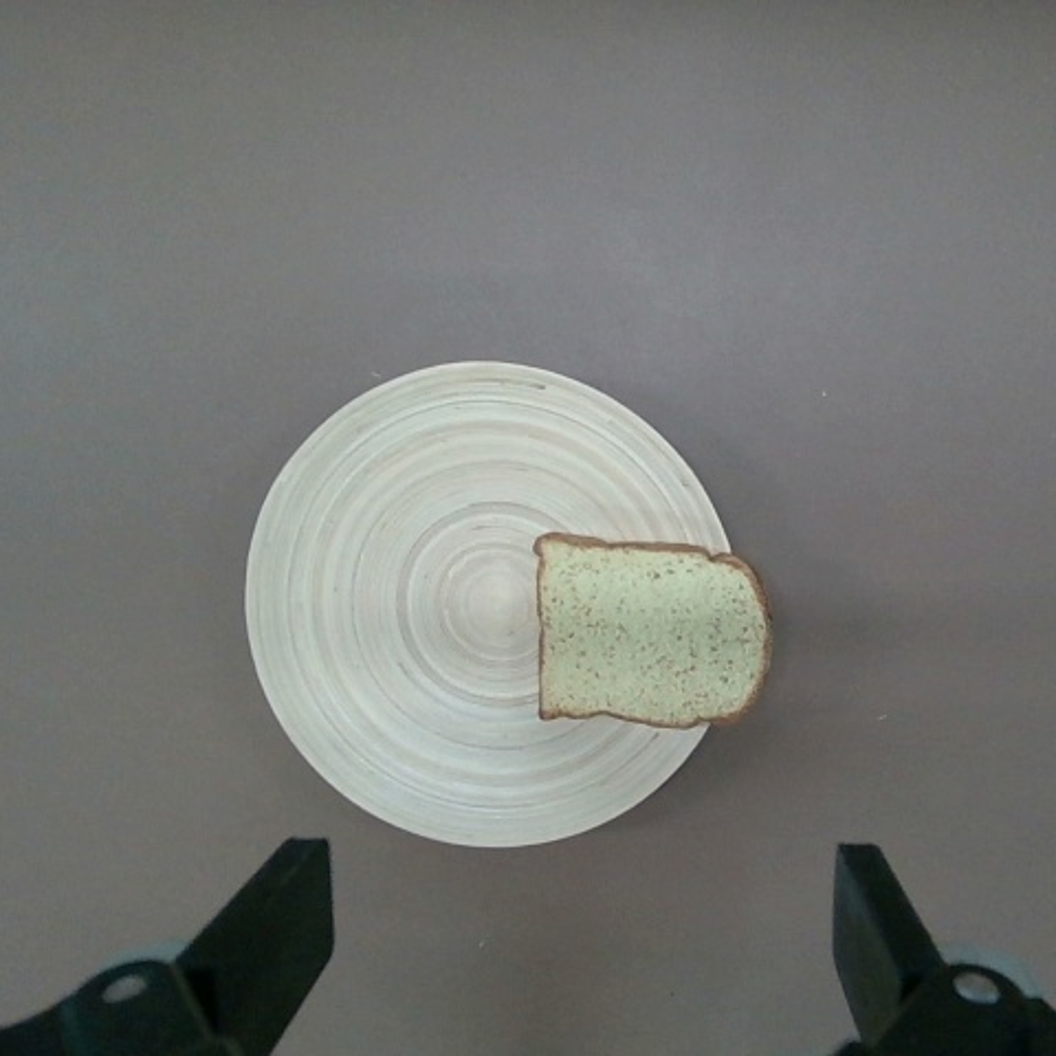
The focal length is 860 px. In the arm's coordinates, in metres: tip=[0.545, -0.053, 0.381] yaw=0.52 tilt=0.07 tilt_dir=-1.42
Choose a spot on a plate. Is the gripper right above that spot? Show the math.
Plate: pixel (392, 562)
Where the gripper would land: (637, 555)
Gap right in the image ≈ -0.156 m
Gap up in the image ≈ -0.007 m
Image right, in the arm's axes = (cos(yaw), sin(yaw)) = (cos(0.52), sin(0.52)) = (0.868, 0.497)
Image up, in the arm's axes = (-sin(yaw), cos(yaw)) = (-0.497, 0.868)
Move = gap right · image right + gap up · image up = -0.156 · (0.868, 0.497) + (-0.007) · (-0.497, 0.868) = (-0.132, -0.084) m
New position = tip + move = (0.545, -0.053) + (-0.132, -0.084) = (0.413, -0.137) m
Distance to move = √((-0.132)² + (-0.084)²) = 0.156 m
Lined up (within 0.02 m)? 0.156 ≥ 0.02, so no
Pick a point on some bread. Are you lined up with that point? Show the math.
Bread: pixel (656, 628)
Where the gripper would land: (637, 555)
Gap right in the image ≈ 0.010 m
Gap up in the image ≈ -0.043 m
Image right, in the arm's axes = (cos(yaw), sin(yaw)) = (cos(0.52), sin(0.52)) = (0.868, 0.497)
Image up, in the arm's axes = (-sin(yaw), cos(yaw)) = (-0.497, 0.868)
Move = gap right · image right + gap up · image up = 0.010 · (0.868, 0.497) + (-0.043) · (-0.497, 0.868) = (0.030, -0.032) m
New position = tip + move = (0.545, -0.053) + (0.030, -0.032) = (0.575, -0.085) m
Distance to move = √(0.030² + (-0.032)²) = 0.044 m
Lined up (within 0.02 m)? 0.044 ≥ 0.02, so no
